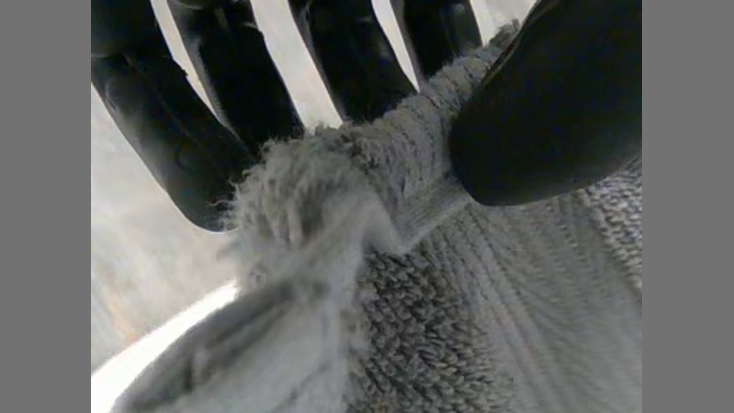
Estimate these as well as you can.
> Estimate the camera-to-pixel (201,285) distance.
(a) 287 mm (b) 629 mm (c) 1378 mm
b
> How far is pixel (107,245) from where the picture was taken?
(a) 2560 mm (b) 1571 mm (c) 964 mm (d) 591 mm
d
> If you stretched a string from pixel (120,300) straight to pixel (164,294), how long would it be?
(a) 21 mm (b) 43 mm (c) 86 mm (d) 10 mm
b
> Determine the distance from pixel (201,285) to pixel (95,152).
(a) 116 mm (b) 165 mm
b
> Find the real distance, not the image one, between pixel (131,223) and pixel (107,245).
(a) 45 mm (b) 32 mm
b
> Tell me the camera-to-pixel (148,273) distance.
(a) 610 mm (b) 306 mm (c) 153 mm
a
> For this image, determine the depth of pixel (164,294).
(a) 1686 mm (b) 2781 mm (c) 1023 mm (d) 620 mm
d
